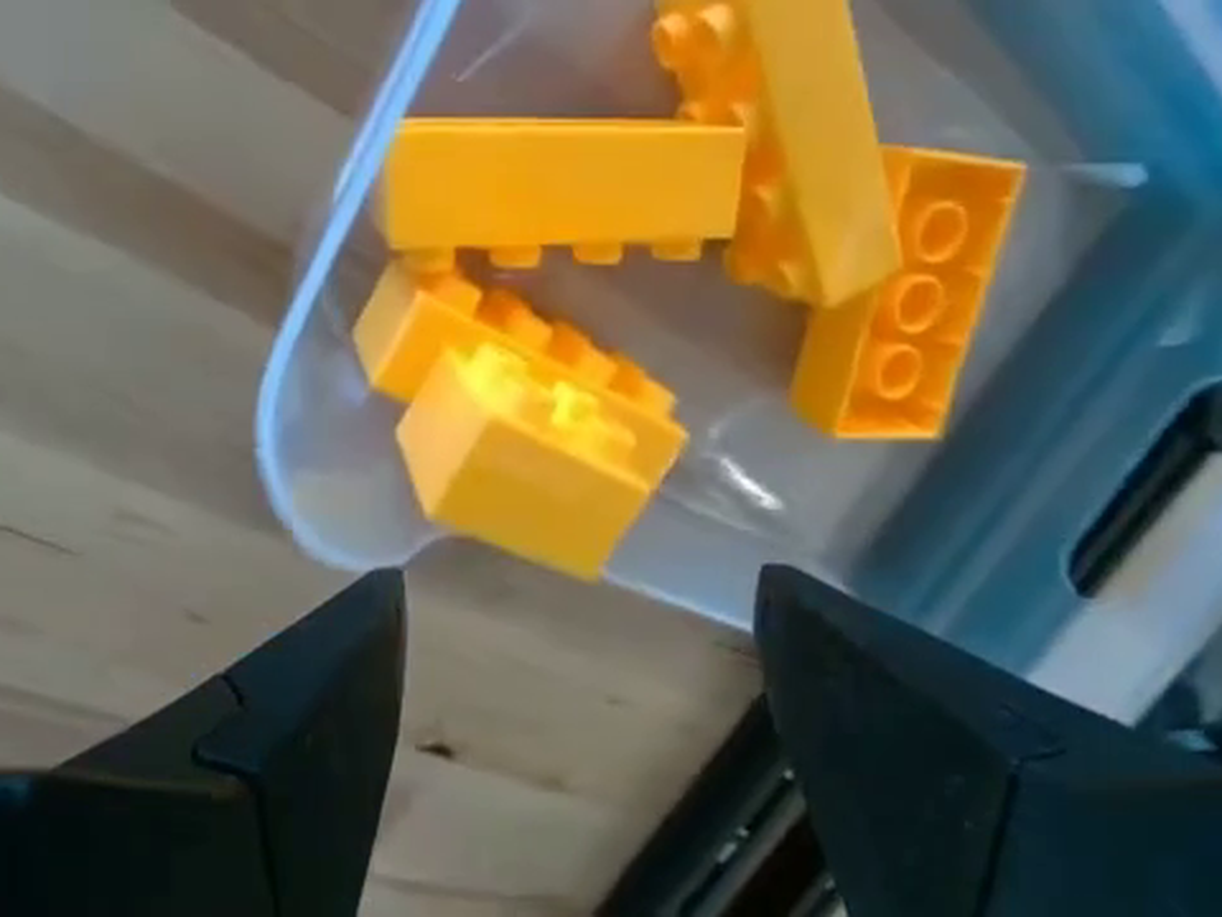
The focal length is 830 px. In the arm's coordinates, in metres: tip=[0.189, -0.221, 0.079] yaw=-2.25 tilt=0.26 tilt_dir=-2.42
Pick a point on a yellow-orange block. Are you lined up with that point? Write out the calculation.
Yellow-orange block: pixel (515, 449)
Going straight down, the gripper lands at: (522, 494)
Gap right in the image ≈ -0.001 m
Gap up in the image ≈ 0.009 m
Image right, in the arm's axes = (cos(yaw), sin(yaw)) = (cos(-2.25), sin(-2.25)) = (-0.628, -0.778)
Image up, in the arm's axes = (-sin(yaw), cos(yaw)) = (0.778, -0.628)
Move = gap right * image right + gap up * image up = -0.001 * (-0.628, -0.778) + 0.009 * (0.778, -0.628) = (0.008, -0.005) m
Goal = tip + move = (0.189, -0.221) + (0.008, -0.005) = (0.197, -0.226) m
Distance to move = sqrt(0.008^2 + (-0.005)^2) = 0.009 m
Lined up (within 0.02 m)? 0.009 < 0.02, so yes
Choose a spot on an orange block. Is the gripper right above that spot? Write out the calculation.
Orange block: pixel (431, 317)
Going straight down, the gripper lands at: (522, 494)
Gap right in the image ≈ -0.011 m
Gap up in the image ≈ 0.027 m
Image right, in the arm's axes = (cos(yaw), sin(yaw)) = (cos(-2.25), sin(-2.25)) = (-0.628, -0.778)
Image up, in the arm's axes = (-sin(yaw), cos(yaw)) = (0.778, -0.628)
Move = gap right * image right + gap up * image up = -0.011 * (-0.628, -0.778) + 0.027 * (0.778, -0.628) = (0.028, -0.008) m
Goal = tip + move = (0.189, -0.221) + (0.028, -0.008) = (0.217, -0.229) m
Distance to move = sqrt(0.028^2 + (-0.008)^2) = 0.029 m
Lined up (within 0.02 m)? 0.029 >= 0.02, so no
